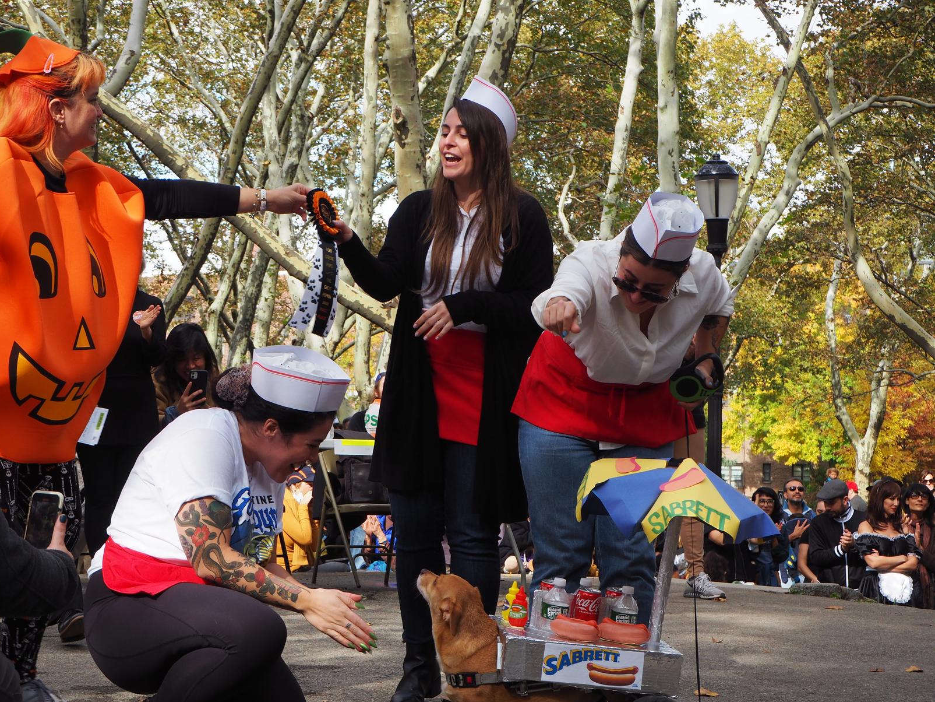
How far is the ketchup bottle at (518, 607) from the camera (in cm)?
377.3
